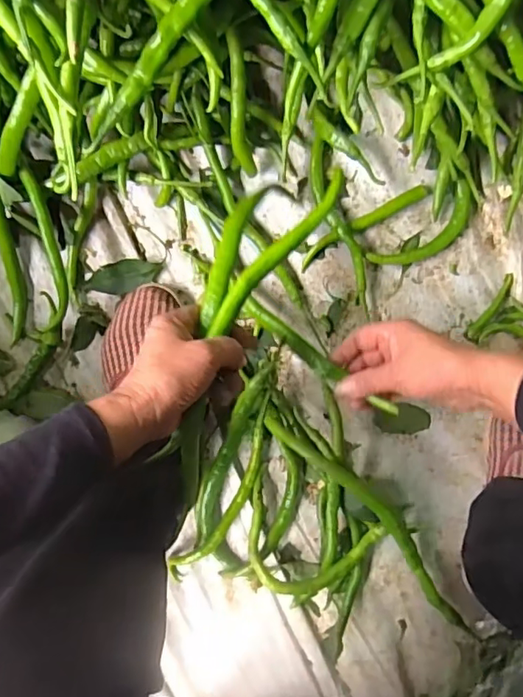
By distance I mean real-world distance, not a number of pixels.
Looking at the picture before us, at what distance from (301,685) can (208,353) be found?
1.521 ft

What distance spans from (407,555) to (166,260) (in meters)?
0.400

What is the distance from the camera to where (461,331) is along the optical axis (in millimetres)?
567

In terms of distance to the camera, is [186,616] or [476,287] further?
[186,616]

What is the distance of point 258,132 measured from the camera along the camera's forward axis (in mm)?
546

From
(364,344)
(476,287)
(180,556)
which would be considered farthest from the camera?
(180,556)

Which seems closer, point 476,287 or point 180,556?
point 476,287

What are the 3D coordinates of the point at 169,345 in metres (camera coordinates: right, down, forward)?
(-0.065, -0.002, 0.397)

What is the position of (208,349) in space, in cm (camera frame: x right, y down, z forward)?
(-3.8, 0.1, 40.3)

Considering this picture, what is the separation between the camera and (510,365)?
0.405 m

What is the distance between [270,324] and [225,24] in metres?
0.254

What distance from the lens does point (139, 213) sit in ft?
1.907

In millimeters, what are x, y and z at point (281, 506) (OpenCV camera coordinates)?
(21, 173, 611)

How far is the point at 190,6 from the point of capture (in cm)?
38.8

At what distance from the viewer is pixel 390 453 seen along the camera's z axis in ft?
1.948

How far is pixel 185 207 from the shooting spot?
1.888 feet

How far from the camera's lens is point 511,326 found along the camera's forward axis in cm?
56.8

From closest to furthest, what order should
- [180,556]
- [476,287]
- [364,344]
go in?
[364,344], [476,287], [180,556]

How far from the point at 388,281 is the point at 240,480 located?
0.266 meters

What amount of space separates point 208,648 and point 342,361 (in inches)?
15.13

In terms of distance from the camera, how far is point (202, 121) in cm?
52.6

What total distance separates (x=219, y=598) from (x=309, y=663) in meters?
0.129

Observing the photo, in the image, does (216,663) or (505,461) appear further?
(216,663)
